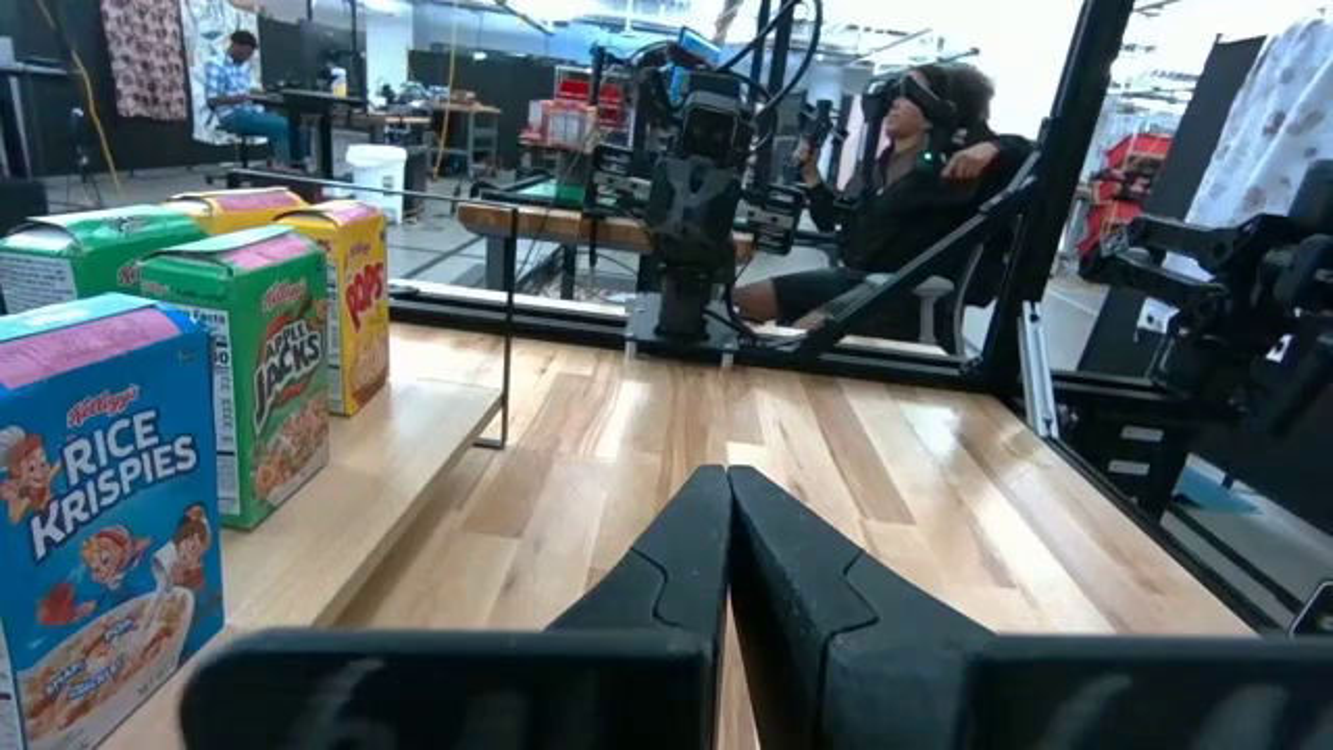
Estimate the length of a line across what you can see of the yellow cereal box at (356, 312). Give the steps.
Physical span ≈ 13.5 cm
Edges: (326, 202), (378, 390)
Apparent span = √((378 − 326)² + (390 − 202)²) = 195 px
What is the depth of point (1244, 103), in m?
2.734
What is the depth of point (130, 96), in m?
4.033
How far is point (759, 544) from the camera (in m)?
0.081
